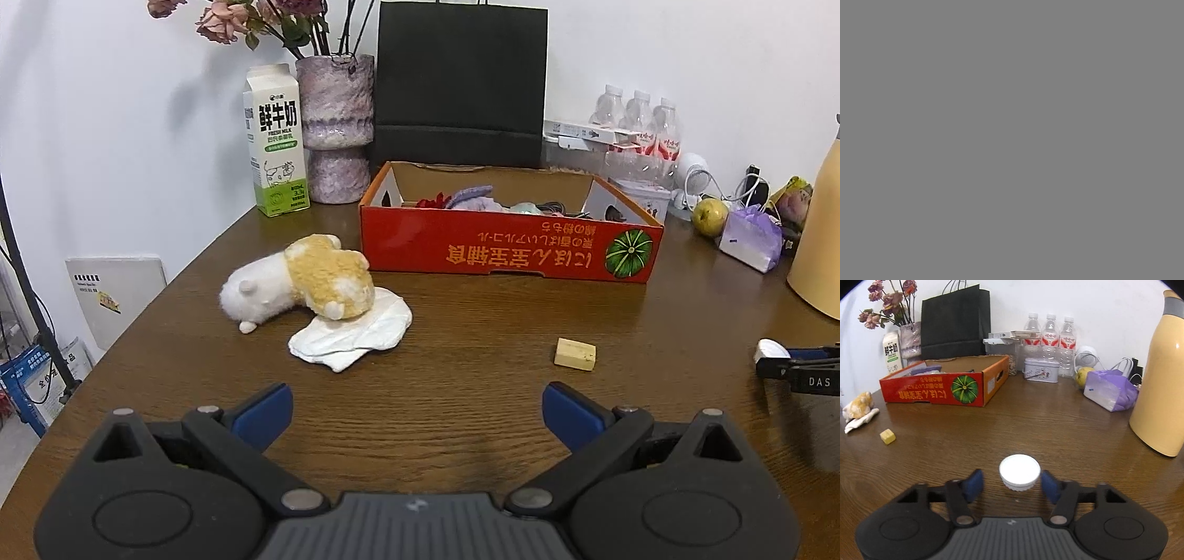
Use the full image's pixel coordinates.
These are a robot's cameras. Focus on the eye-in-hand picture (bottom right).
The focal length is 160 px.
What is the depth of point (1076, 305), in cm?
39.0
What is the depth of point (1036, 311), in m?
0.43
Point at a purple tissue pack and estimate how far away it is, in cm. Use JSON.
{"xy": [1110, 392], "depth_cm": 29.8}
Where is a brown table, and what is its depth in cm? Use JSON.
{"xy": [1055, 426], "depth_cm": 25.5}
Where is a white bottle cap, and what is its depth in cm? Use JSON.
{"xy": [1019, 470], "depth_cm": 15.5}
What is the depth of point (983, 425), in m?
0.25
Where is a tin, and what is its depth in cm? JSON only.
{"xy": [1042, 371], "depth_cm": 44.0}
